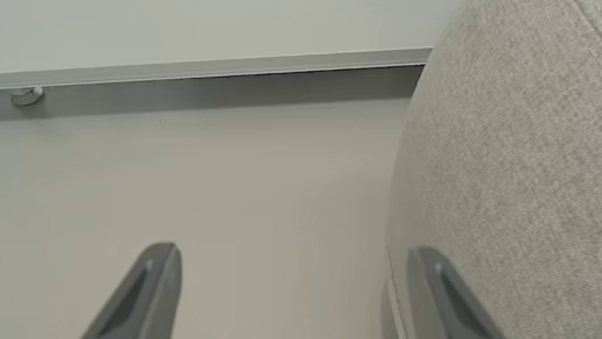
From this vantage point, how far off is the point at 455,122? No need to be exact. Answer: 249 mm
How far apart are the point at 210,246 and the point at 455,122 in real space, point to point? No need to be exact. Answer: 331 mm
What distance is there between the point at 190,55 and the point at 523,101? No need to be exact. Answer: 439 mm
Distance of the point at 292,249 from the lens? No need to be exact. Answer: 525 mm
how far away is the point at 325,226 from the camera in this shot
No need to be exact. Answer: 542 mm
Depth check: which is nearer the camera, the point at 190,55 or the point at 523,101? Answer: The point at 523,101
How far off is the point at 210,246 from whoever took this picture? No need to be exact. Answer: 529 mm
